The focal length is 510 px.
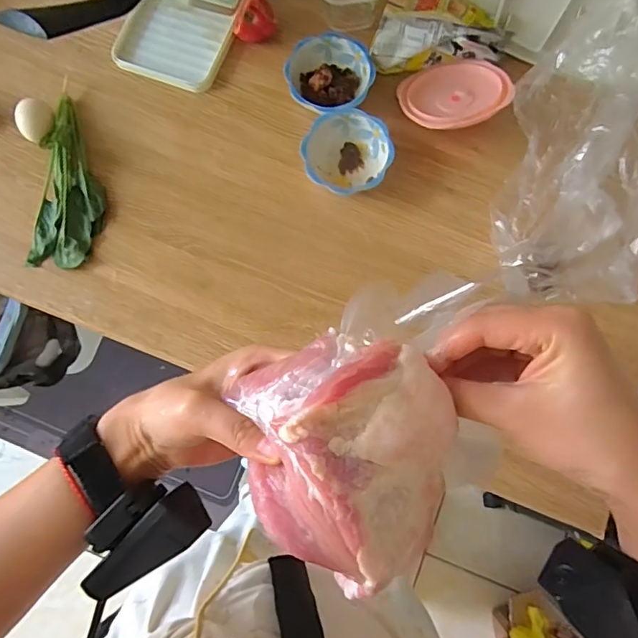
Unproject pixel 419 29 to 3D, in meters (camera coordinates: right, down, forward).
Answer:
(0.119, -0.343, 0.592)

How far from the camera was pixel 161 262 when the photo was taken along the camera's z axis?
2.089 ft

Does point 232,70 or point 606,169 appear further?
point 232,70

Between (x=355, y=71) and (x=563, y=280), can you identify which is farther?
(x=355, y=71)

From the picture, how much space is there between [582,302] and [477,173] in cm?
20.2

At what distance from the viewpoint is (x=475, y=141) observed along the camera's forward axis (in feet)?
2.10

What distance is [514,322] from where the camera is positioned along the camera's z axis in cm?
22.7

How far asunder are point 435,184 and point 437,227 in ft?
0.20

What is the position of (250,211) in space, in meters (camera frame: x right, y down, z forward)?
(-0.082, -0.129, 0.605)

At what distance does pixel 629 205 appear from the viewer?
0.51m

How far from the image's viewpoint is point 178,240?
630 mm

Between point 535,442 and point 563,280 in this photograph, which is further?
point 563,280

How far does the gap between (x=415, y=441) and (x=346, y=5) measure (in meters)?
0.62

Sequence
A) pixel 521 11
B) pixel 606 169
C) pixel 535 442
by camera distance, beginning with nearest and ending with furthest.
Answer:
pixel 535 442 < pixel 606 169 < pixel 521 11

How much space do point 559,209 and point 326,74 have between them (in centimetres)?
31.5

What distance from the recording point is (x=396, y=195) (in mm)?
609

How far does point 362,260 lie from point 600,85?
310 millimetres

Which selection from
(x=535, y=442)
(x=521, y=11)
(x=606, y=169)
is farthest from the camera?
(x=521, y=11)

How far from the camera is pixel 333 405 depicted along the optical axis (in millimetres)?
217

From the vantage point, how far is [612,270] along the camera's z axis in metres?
0.54

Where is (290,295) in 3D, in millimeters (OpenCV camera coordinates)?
(-32, -27, 576)

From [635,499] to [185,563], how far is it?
0.43 m

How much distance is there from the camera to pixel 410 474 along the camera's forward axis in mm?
231
